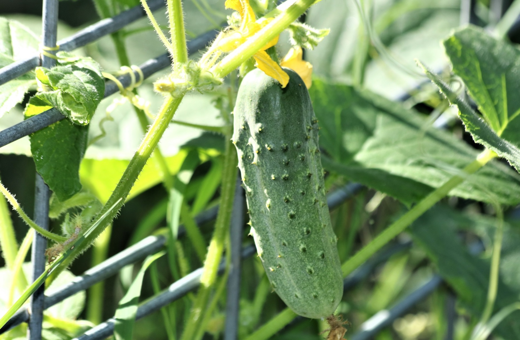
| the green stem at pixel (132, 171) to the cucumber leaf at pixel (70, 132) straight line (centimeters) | 4.5 |
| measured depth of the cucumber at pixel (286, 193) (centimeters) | 34.7 |
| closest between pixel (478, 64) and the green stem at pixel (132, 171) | green stem at pixel (132, 171) |
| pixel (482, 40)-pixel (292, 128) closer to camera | pixel (292, 128) |
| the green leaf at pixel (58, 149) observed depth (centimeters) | 35.2 |
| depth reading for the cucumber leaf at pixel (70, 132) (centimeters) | 35.9 |
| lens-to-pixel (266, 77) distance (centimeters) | 34.9 |
